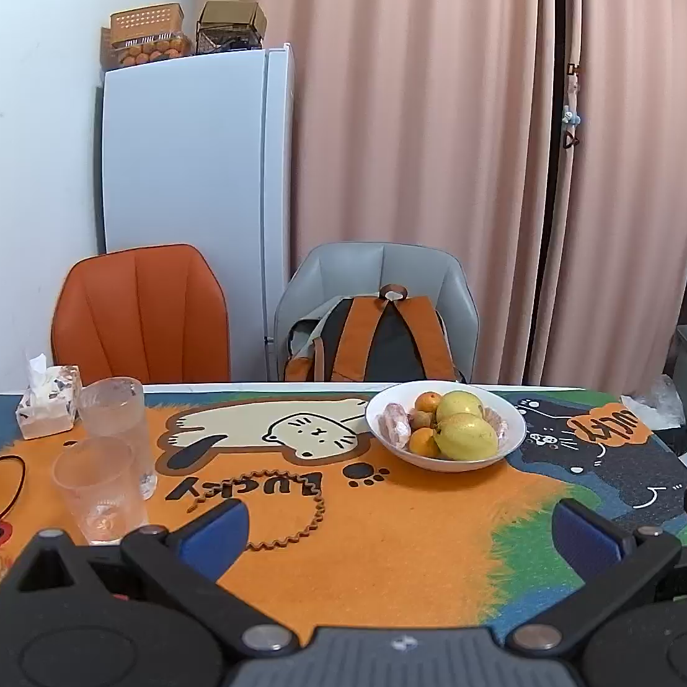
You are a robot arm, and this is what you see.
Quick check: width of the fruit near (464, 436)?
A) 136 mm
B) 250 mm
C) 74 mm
C)
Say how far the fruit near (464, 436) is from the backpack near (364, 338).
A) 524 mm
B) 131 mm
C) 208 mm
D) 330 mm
A)
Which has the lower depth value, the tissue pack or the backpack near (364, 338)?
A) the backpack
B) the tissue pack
B)
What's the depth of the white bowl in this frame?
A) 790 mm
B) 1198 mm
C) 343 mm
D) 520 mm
D)
